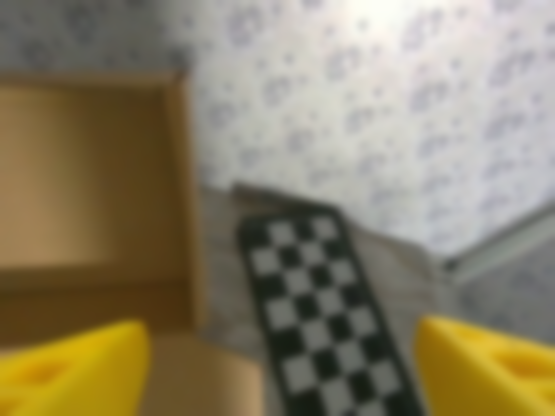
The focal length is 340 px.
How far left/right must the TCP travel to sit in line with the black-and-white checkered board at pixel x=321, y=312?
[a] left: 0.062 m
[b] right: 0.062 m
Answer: b
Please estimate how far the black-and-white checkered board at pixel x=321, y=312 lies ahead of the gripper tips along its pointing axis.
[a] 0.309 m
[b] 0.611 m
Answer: a
